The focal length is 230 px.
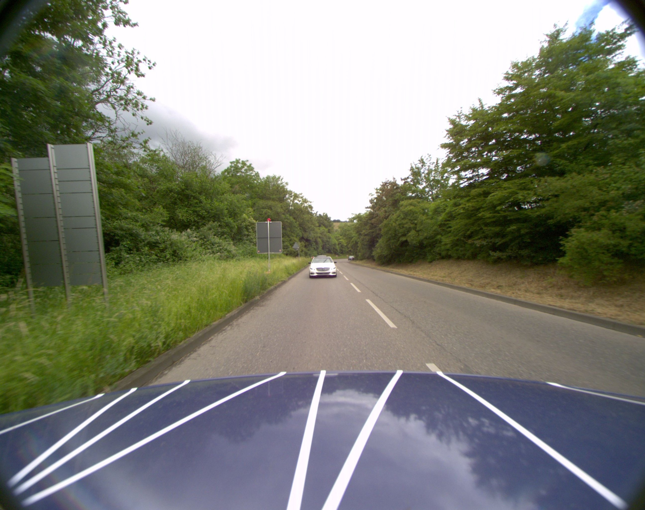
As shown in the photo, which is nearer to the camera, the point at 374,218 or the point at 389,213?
the point at 389,213

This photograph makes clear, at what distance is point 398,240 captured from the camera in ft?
65.6

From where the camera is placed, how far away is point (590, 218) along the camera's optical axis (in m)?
6.04

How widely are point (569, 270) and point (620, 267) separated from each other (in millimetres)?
1007

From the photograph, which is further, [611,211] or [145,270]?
[145,270]

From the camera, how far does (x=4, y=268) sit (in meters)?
7.22

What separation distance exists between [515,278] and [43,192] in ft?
44.5

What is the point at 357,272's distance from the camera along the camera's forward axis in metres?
20.3

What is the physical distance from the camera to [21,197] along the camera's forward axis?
13.0ft

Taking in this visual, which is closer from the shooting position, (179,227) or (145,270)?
(145,270)

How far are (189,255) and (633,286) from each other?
64.7 ft

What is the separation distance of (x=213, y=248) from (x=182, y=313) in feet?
56.8

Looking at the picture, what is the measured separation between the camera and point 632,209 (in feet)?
19.7

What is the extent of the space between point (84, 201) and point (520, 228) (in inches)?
466

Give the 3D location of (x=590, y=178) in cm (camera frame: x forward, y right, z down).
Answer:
(700, 826, -243)

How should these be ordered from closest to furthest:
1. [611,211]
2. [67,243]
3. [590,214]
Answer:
[67,243], [611,211], [590,214]

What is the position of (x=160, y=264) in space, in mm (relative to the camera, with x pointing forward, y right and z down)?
(14094, -10147, 433)

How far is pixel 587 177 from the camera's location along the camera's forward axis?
5.96 metres

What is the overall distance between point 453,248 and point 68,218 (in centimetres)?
1589

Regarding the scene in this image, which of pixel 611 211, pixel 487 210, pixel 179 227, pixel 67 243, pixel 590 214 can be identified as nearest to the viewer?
pixel 67 243

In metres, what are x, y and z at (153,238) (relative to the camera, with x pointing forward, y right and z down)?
(14.30, -10.72, -1.21)

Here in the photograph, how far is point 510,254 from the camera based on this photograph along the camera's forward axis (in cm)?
869

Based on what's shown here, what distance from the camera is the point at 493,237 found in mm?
9876
